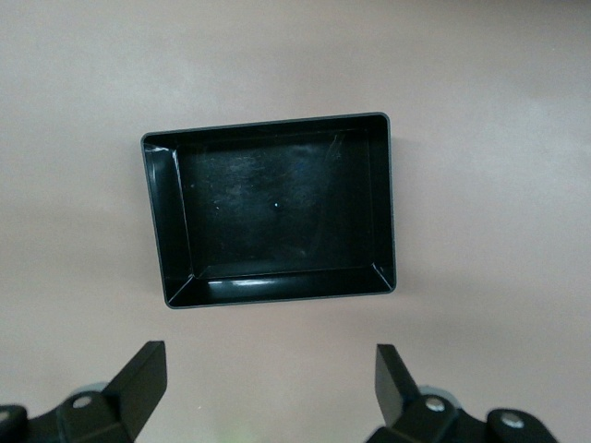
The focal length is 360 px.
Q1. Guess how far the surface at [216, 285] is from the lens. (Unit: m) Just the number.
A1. 0.558

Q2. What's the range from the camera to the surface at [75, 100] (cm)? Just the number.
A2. 55.1

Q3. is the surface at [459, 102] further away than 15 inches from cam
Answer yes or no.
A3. Yes

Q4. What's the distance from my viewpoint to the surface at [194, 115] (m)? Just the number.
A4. 0.552

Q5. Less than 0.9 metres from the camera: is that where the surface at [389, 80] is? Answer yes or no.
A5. Yes

